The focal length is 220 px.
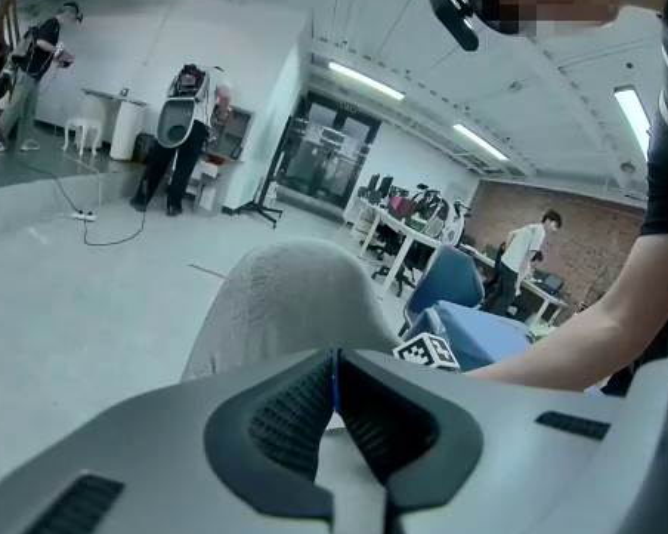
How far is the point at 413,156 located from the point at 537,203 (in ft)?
9.196

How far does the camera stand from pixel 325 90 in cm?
371.2

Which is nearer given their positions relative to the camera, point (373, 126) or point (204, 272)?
point (204, 272)

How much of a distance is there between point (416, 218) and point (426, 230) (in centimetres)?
15.4

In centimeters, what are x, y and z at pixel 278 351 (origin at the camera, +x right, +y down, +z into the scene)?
(-9.2, 14.2, 36.2)

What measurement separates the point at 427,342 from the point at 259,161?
346.7 cm

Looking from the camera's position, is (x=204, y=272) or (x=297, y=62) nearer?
(x=204, y=272)

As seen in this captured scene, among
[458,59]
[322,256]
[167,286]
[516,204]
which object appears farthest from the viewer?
[516,204]

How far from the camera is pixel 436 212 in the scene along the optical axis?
1989 millimetres

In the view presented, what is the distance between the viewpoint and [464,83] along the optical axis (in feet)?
7.473

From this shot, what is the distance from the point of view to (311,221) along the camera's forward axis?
13.893ft

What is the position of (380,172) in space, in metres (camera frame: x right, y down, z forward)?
(0.989, -1.984, 4.372)

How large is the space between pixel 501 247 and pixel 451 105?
2.584 metres

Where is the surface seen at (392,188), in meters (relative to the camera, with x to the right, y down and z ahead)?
(0.918, -1.215, 3.276)

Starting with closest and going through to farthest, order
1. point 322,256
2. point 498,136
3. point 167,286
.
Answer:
1. point 322,256
2. point 167,286
3. point 498,136

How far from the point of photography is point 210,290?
1396 millimetres

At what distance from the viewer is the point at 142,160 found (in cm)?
218.3

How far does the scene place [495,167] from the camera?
4.036 meters

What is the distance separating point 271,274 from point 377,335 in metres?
0.262

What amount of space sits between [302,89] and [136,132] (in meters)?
3.017

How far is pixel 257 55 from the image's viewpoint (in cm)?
198.6

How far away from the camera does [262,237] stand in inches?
100.55

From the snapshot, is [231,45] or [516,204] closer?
[231,45]
